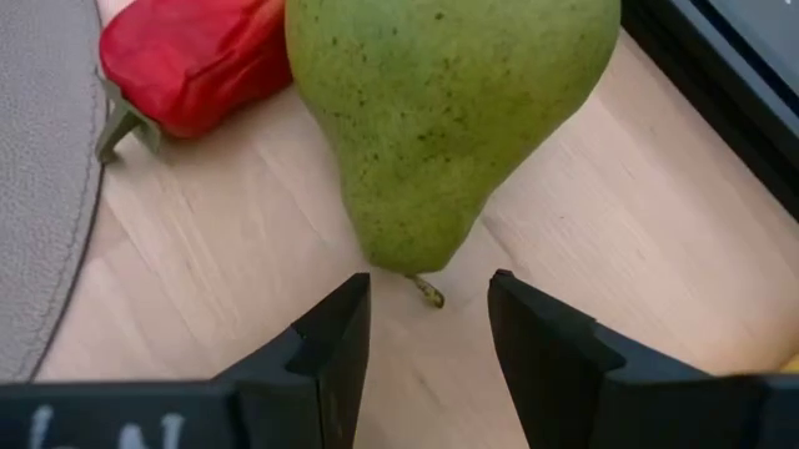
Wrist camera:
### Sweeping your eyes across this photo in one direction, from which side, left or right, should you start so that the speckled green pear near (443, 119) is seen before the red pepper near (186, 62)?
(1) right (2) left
1

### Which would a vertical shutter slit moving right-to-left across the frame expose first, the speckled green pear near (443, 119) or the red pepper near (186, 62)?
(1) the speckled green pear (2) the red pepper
1

